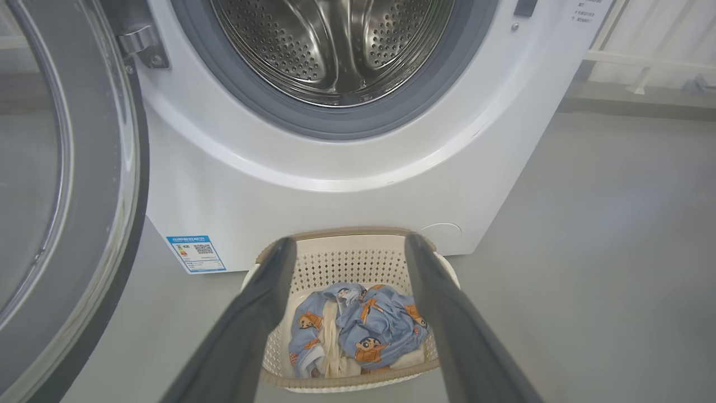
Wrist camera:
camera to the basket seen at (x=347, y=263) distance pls The depth is 50.5 centimeters.
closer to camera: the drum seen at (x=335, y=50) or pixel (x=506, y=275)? The drum seen at (x=335, y=50) is the nearer one.
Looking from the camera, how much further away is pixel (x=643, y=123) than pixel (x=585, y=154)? Pixel (x=643, y=123) is 20.4 centimeters farther back.
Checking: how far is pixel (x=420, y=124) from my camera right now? The depth is 36.9 centimeters.
